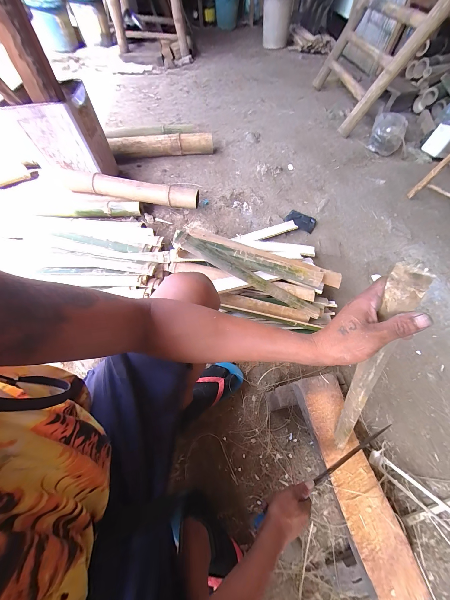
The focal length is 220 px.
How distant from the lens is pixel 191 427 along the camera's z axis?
2.103 ft

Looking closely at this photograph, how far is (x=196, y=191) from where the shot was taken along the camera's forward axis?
0.91m

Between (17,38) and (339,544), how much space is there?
173.4 centimetres

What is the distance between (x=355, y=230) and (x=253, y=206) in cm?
48.4

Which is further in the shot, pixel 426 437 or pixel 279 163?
pixel 279 163

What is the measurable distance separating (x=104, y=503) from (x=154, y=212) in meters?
1.04

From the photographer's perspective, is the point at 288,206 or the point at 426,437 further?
the point at 288,206

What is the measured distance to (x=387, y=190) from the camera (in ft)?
3.75

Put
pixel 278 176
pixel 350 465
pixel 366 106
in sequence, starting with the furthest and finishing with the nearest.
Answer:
pixel 366 106 > pixel 278 176 > pixel 350 465

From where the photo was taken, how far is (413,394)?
0.68 m

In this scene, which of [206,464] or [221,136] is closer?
[206,464]

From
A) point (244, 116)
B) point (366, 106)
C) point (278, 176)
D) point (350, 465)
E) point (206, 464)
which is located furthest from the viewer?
point (244, 116)

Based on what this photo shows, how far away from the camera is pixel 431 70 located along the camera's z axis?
5.356 feet

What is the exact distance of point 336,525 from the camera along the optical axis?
0.53m

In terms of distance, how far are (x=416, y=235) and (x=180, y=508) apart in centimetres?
134.8

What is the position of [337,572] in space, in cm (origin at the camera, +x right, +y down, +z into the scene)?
(25.9, 62.2, 48.4)

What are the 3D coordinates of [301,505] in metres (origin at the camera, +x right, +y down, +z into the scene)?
(0.141, 0.377, 0.395)

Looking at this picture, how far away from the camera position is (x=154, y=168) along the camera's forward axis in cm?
131.5

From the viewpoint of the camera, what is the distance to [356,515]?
469mm

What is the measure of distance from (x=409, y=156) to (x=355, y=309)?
1.71 meters

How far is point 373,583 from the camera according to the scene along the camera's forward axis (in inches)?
16.43

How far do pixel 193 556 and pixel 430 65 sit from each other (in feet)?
9.80

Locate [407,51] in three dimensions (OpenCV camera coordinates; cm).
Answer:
(98.0, -133.1, 118.5)
